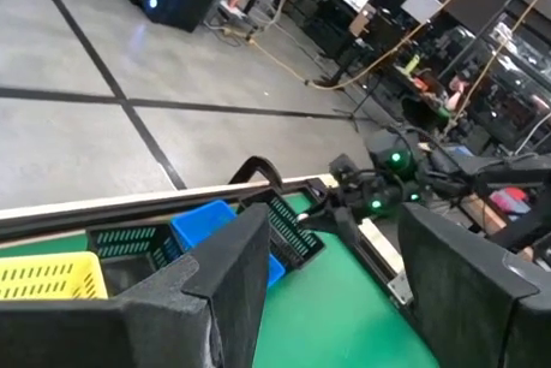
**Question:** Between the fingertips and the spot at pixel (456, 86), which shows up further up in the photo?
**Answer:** The spot at pixel (456, 86)

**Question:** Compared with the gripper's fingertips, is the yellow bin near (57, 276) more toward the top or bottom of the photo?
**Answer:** Bottom

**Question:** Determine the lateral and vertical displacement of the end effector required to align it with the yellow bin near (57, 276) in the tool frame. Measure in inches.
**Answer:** 10.4 inches left, 7.9 inches down

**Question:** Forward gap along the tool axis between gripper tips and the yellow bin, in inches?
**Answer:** Roughly 9.5 inches

